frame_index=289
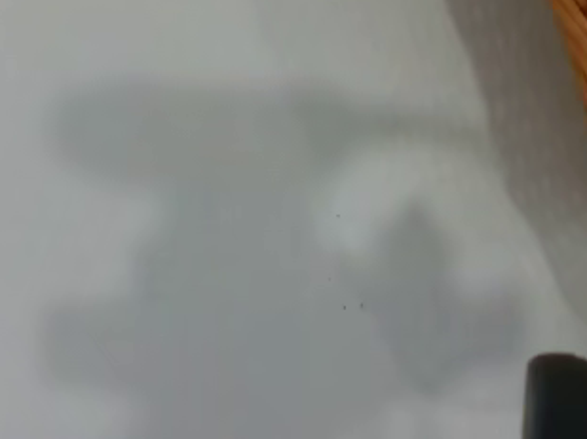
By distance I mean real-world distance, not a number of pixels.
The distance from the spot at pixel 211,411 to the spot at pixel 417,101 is 12.5 cm.
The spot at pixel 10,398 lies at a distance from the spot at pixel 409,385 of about 13.2 cm.
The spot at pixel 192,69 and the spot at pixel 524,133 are 11.5 cm apart.
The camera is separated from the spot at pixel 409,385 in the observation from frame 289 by 39.8 cm.
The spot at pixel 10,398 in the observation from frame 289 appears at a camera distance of 39.4 cm.
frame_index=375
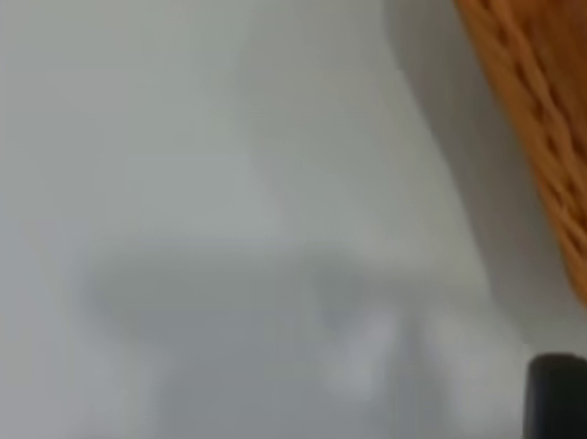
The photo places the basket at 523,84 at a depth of 34.8 cm.
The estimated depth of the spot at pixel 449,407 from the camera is 42.9 cm.
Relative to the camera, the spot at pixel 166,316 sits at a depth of 42.9 cm.
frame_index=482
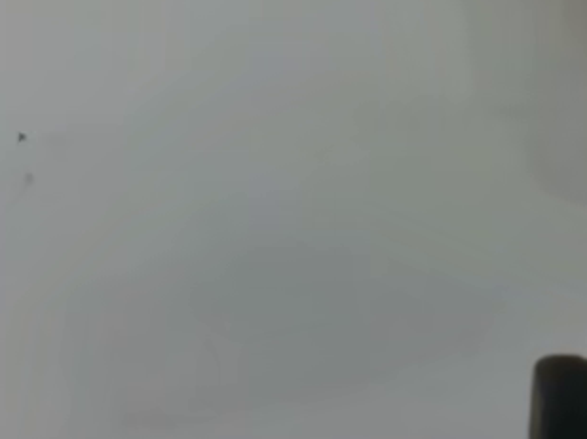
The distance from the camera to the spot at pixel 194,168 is 47.9 cm.
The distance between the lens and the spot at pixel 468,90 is 48.0 cm.
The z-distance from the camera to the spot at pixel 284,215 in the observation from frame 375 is 43.2 cm.
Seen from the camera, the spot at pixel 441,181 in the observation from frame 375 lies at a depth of 43.4 cm.
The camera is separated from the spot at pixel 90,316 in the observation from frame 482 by 45.6 cm.
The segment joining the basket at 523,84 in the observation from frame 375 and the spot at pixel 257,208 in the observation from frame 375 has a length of 12.4 cm.
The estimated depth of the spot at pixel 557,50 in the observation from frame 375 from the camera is 42.3 cm.
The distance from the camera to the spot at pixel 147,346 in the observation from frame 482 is 44.7 cm.
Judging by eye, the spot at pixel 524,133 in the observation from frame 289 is 39.6 cm from the camera.
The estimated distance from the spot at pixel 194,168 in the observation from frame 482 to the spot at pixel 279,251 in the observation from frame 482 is 5.3 cm.
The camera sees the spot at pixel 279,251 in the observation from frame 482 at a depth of 45.7 cm.
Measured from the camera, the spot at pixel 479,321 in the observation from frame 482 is 43.5 cm away.
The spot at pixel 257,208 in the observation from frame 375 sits 43.2 cm from the camera.
